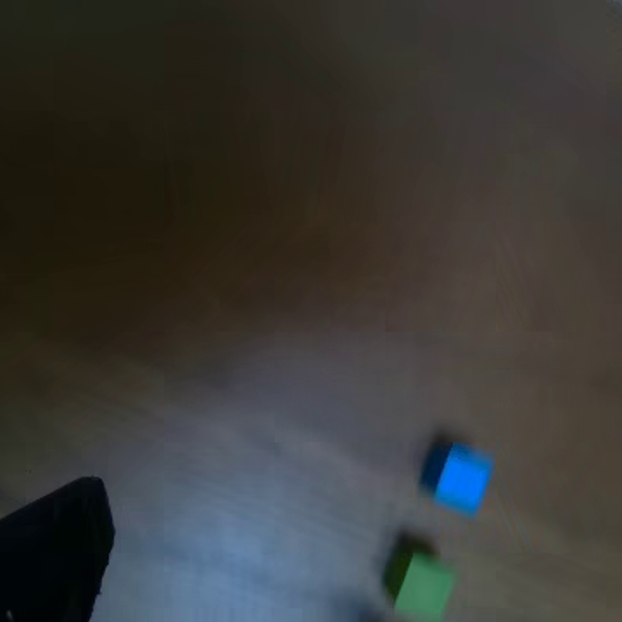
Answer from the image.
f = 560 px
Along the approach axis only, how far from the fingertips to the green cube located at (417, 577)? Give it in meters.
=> 0.126m from the fingertips.
